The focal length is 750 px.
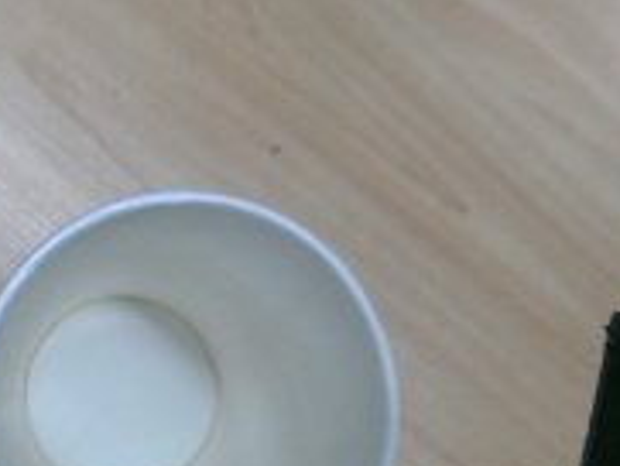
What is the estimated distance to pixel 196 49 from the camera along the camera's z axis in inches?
9.45

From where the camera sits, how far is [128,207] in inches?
5.17

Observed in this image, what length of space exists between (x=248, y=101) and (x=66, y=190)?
0.066 meters

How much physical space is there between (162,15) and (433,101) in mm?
96

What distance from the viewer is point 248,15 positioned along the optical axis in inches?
9.79

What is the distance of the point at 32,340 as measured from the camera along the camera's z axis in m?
0.196

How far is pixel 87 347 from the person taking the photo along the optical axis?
0.209m

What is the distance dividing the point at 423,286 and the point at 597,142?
90 millimetres

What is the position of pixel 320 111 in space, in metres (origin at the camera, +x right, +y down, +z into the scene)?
(0.002, -0.040, 0.253)

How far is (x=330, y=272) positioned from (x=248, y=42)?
125mm

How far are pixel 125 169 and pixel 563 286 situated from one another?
0.515 ft

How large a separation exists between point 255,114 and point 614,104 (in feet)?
0.456

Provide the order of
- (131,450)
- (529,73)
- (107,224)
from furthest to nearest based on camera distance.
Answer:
(529,73), (131,450), (107,224)

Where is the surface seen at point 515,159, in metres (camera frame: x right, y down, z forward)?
(0.070, -0.025, 0.278)

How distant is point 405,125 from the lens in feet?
0.865

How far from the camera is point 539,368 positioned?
267mm

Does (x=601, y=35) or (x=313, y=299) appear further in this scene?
(x=601, y=35)

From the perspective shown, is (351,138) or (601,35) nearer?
(351,138)

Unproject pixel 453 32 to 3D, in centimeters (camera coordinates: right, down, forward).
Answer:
(4.8, -6.9, 27.8)

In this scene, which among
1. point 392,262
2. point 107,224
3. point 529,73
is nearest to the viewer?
point 107,224

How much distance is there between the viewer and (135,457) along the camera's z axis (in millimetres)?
208

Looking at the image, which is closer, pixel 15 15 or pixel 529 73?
pixel 15 15

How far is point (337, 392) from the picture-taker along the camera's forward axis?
0.516ft
